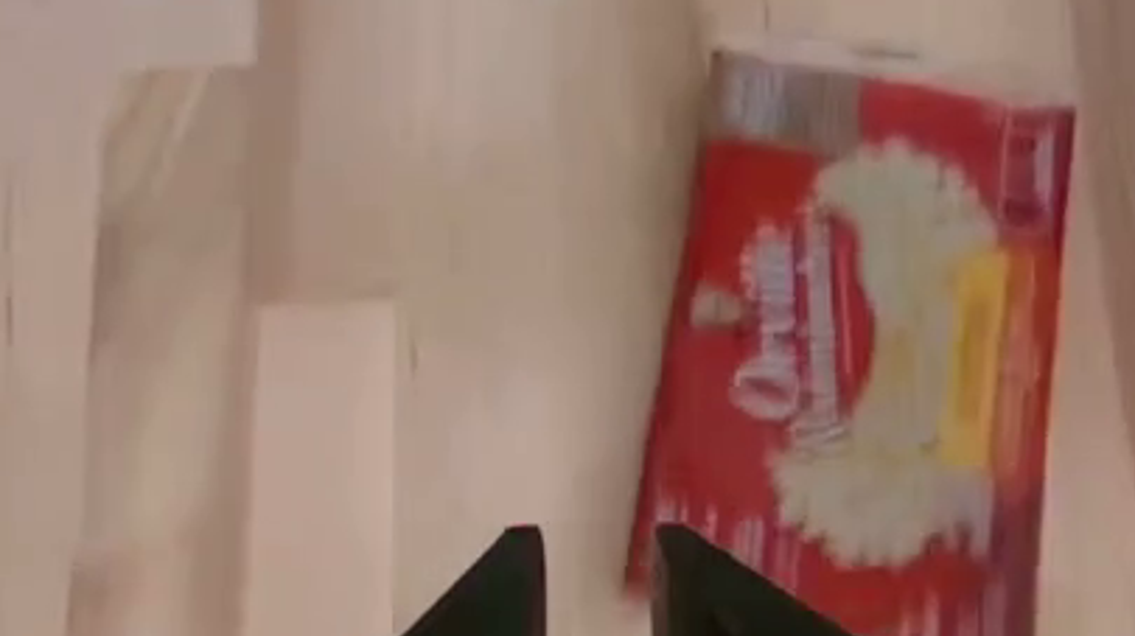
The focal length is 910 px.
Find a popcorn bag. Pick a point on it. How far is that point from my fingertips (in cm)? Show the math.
Where the fingertips would meet: pixel (610, 559), depth ≈ 10.9 cm
Popcorn bag: pixel (858, 340), depth ≈ 24.1 cm
Forward = object depth - fingertip depth = 24.1 - 10.9 = 13.2 cm
Right of the fingertips ≈ 7.9 cm
Down from the fingertips ≈ -3.6 cm
Total distance = √(forward² + right² + down²) = √(13.2² + 7.9² + (-3.6)²) = 15.8 cm
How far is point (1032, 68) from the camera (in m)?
0.27
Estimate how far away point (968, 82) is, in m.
0.27
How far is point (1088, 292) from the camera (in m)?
0.26
